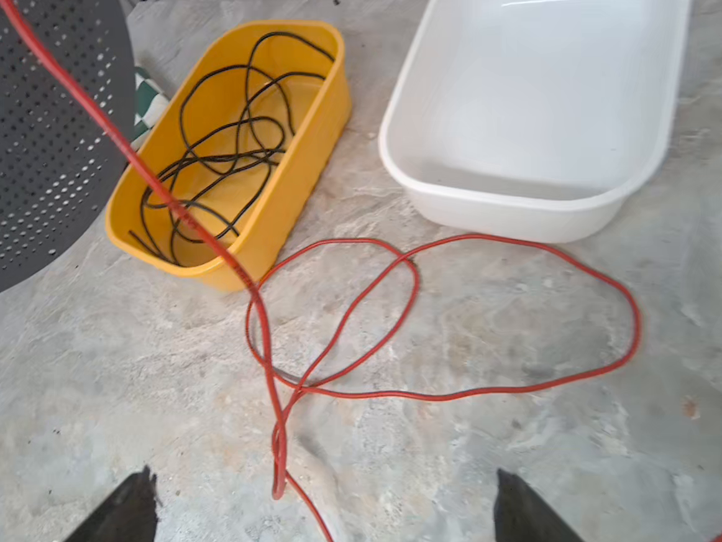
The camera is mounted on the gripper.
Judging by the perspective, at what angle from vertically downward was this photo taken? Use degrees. 30
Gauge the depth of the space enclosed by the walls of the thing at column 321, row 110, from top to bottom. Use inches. 2.4
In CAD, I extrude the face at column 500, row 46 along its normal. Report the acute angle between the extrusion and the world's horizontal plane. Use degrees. 87
